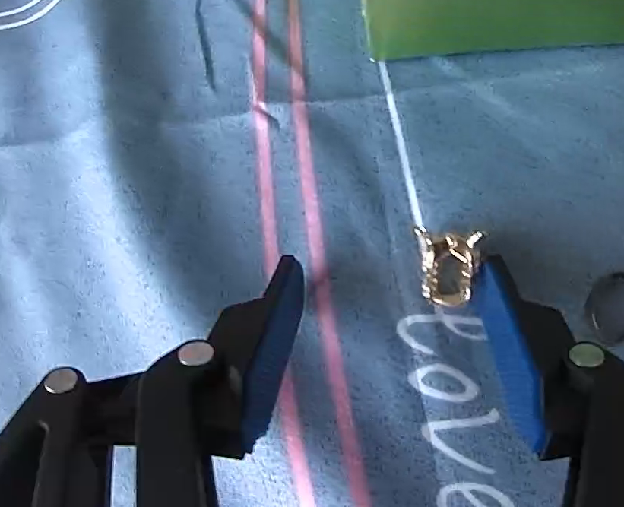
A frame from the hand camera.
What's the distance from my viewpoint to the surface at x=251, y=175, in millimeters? The range from the camera to the surface at x=251, y=175 is 152 millimetres.
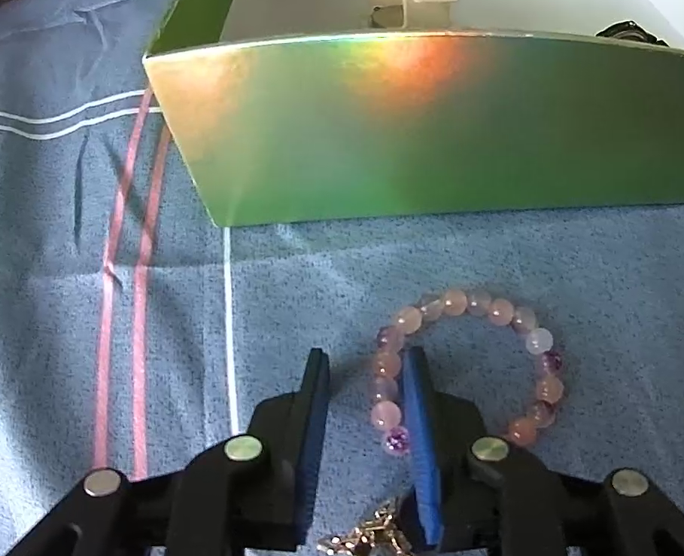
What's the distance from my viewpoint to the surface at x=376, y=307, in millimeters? The range from the camera to the surface at x=376, y=307 is 142 millimetres.
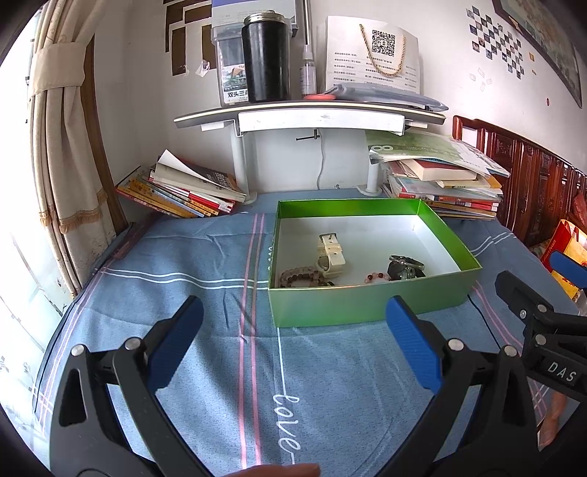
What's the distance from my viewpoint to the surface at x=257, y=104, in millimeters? The range from the camera to the surface at x=257, y=104 is 279 millimetres.
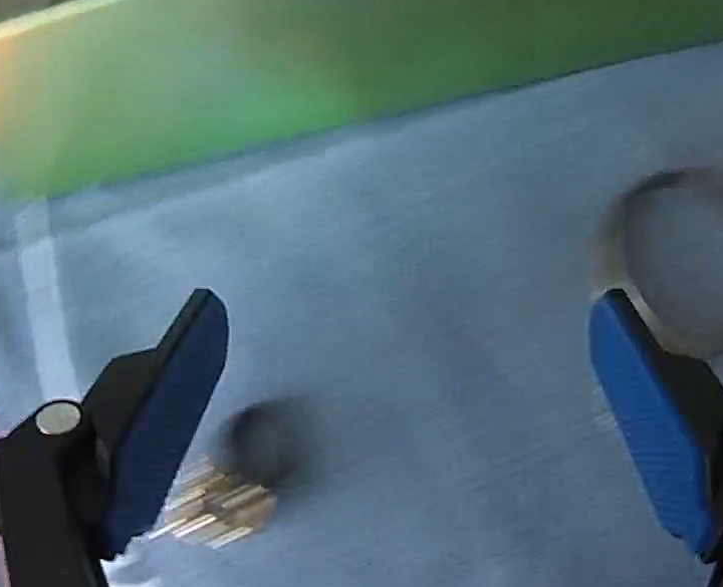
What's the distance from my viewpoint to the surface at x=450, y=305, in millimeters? The range from the camera to the surface at x=450, y=305 is 169 millimetres.
